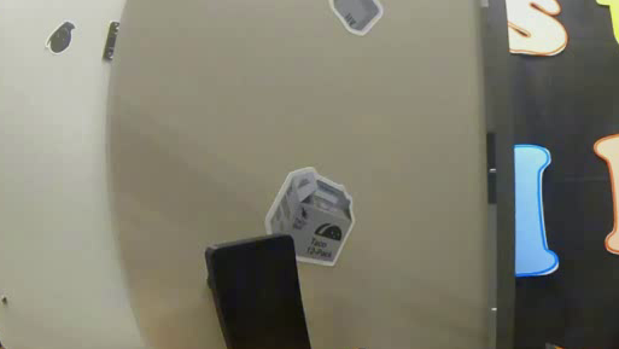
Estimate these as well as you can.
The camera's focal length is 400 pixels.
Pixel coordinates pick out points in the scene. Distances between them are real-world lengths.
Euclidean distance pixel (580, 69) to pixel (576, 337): 73 centimetres
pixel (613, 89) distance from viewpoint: 66 centimetres
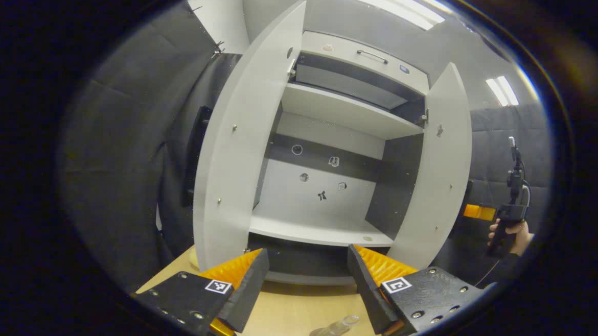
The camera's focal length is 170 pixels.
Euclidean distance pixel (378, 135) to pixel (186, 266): 113 centimetres
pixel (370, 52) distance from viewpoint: 39 centimetres
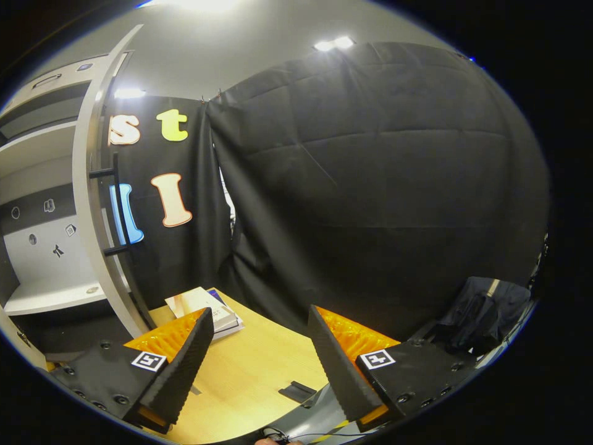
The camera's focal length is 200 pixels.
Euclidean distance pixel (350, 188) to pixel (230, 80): 118 centimetres
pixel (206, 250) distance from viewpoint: 97 centimetres
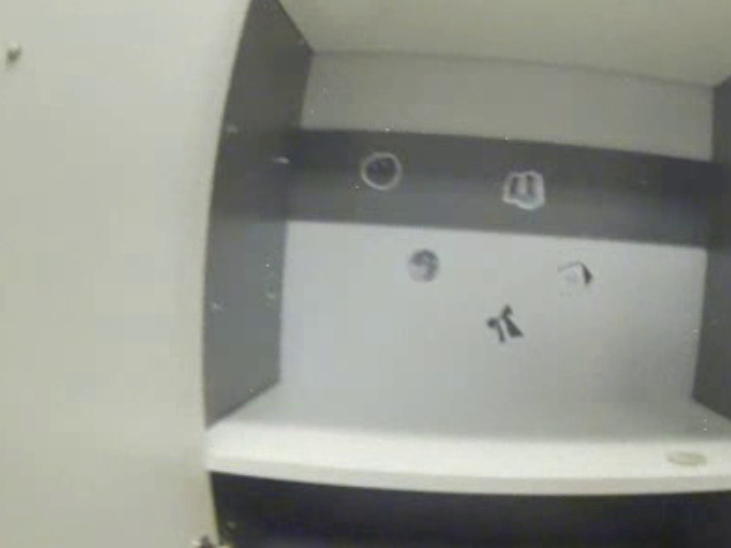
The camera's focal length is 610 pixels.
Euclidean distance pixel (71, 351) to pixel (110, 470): 9 centimetres
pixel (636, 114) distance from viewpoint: 64 centimetres
